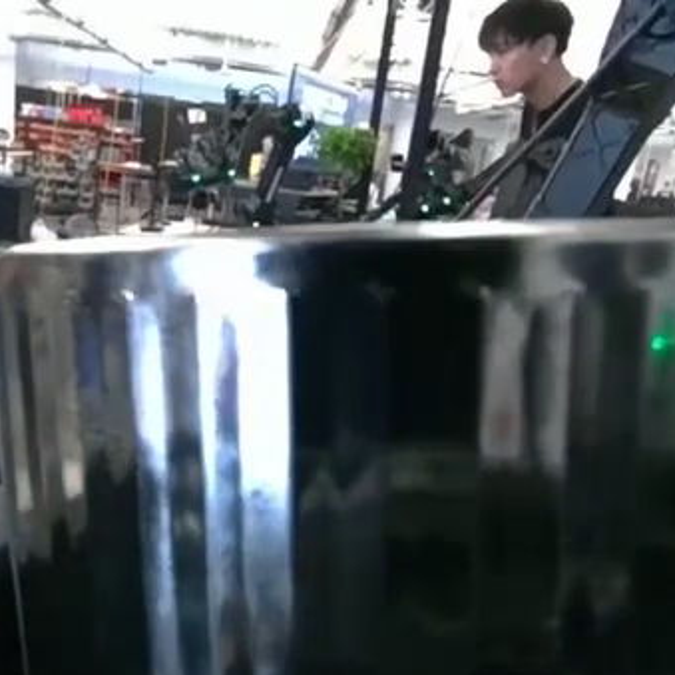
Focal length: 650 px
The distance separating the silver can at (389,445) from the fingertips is 6.0 centimetres.
